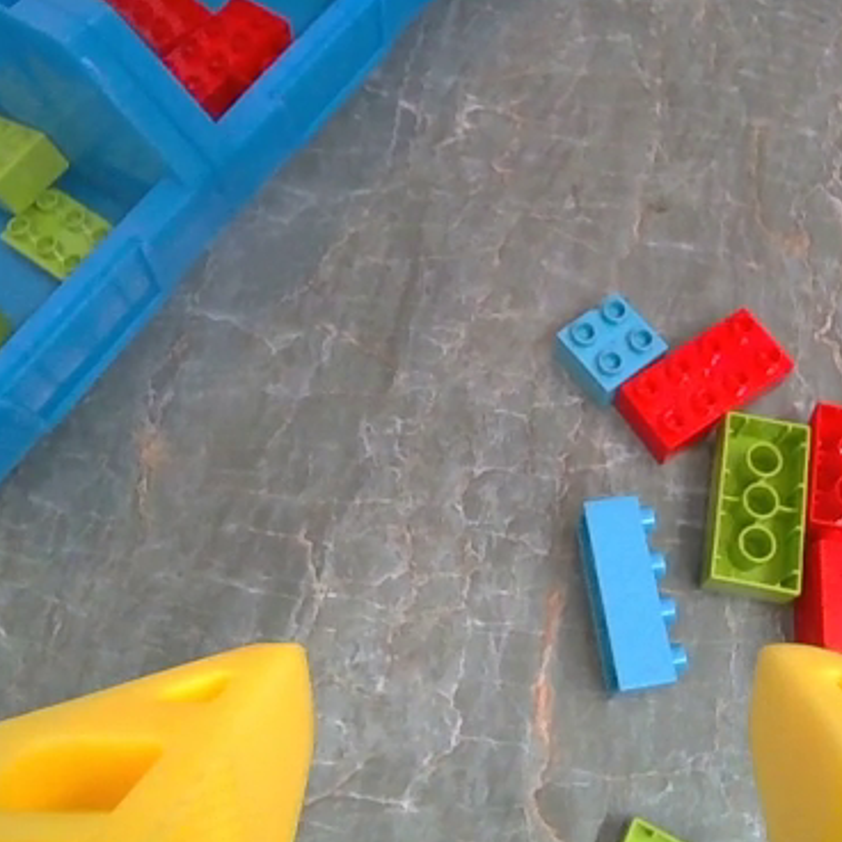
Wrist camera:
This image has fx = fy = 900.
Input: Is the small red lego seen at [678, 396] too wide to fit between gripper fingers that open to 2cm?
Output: yep
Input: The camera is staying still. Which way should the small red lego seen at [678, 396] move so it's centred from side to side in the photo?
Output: left
